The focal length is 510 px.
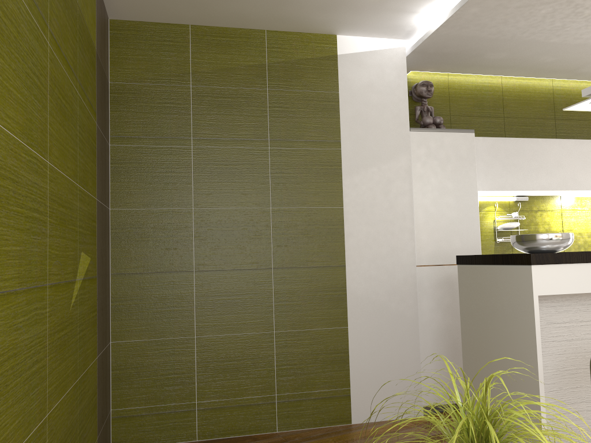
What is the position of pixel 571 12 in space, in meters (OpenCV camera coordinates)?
(1.77, -1.34, 3.29)

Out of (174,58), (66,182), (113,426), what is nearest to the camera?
(66,182)

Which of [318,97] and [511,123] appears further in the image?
[511,123]

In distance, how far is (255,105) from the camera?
3530 mm

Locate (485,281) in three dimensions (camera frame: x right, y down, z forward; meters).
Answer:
(1.02, 0.32, 2.74)

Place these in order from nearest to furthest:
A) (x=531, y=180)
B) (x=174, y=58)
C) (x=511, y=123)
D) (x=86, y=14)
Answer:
(x=86, y=14) < (x=174, y=58) < (x=531, y=180) < (x=511, y=123)

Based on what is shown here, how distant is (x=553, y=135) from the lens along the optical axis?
4.60 meters

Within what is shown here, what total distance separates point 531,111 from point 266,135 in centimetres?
256

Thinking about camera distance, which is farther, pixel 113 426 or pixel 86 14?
pixel 113 426

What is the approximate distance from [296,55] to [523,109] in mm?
2233

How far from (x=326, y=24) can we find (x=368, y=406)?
2658 mm

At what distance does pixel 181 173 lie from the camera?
133 inches

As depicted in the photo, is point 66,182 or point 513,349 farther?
point 513,349

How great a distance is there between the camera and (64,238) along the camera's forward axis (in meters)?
1.97

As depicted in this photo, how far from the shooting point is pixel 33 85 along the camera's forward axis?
157 centimetres

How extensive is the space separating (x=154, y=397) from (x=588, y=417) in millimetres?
2471

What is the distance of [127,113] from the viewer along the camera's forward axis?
10.9ft

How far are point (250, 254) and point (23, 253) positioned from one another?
81.0 inches

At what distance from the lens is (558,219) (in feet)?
14.9

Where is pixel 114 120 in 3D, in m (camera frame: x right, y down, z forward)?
(-1.17, -0.65, 3.31)

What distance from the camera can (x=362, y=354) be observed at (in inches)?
140

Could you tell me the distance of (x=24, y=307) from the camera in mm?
1445

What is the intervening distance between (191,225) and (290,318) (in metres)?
0.91
